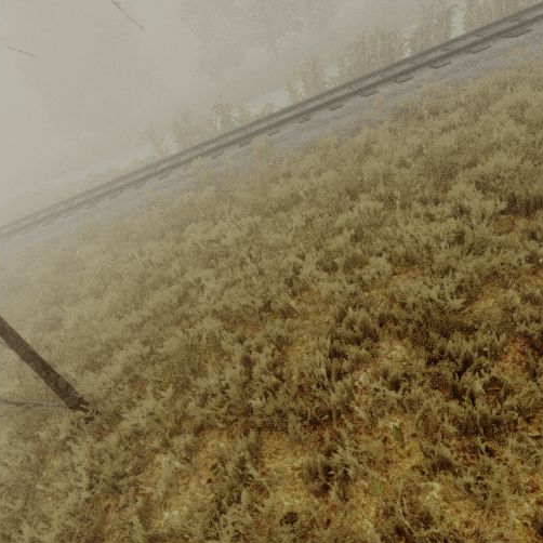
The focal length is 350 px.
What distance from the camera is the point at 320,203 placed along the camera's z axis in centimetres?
672

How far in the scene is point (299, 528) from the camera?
8.67 ft

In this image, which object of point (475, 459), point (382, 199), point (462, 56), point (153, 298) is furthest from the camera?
point (462, 56)

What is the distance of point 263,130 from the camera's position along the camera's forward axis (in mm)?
11378

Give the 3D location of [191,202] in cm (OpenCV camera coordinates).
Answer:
(-228, -193, 977)

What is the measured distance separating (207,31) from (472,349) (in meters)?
30.2

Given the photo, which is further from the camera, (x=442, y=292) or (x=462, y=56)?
(x=462, y=56)

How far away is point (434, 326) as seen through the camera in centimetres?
393

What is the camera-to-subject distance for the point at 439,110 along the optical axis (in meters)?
9.00

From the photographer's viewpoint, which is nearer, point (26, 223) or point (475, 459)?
point (475, 459)

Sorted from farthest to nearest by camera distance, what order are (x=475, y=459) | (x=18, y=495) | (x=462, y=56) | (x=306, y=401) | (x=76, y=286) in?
(x=462, y=56)
(x=76, y=286)
(x=18, y=495)
(x=306, y=401)
(x=475, y=459)

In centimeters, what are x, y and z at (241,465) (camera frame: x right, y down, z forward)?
(-30, 193, 334)

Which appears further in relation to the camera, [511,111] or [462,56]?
[462,56]

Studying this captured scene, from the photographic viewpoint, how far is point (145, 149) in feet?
80.2

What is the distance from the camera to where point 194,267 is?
22.0ft

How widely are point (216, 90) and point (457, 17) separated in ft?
70.3

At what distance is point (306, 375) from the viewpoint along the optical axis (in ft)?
12.0

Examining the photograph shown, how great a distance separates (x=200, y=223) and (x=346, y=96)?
6.52m

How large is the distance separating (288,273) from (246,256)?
1.55 metres

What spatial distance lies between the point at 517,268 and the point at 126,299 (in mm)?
5879

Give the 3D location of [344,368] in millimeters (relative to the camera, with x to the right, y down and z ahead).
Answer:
(780, 1059, 3778)

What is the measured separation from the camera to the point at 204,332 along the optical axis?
4.72 m
